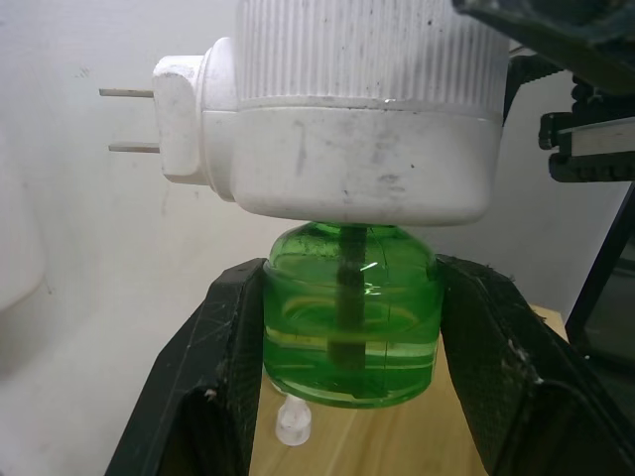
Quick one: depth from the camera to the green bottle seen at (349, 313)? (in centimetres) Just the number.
8.0
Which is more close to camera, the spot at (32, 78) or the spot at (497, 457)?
spot at (497, 457)
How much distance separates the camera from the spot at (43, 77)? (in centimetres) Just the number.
14.9
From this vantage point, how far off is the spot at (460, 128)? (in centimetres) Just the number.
6.2
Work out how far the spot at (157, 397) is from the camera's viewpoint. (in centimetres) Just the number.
5.7
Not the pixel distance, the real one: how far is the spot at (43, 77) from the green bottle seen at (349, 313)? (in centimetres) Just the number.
15.1
